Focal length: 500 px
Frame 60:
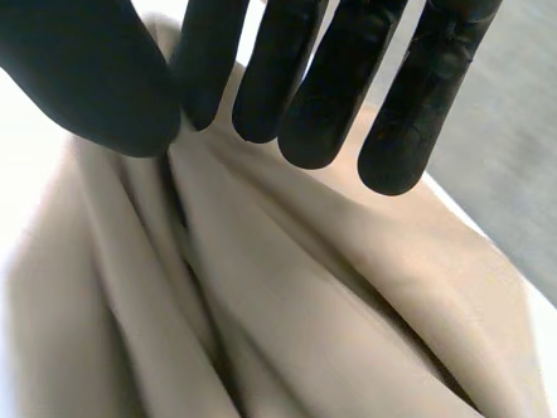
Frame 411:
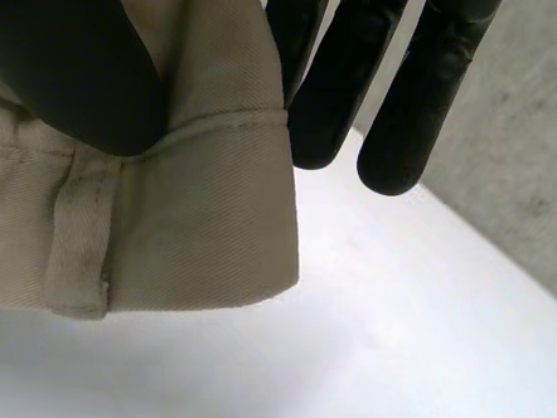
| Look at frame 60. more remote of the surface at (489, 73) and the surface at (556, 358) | The surface at (489, 73). |
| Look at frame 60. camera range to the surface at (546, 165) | 61.1 centimetres. |
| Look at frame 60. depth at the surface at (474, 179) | 66.3 centimetres. |
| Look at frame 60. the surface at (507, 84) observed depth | 63.0 centimetres. |
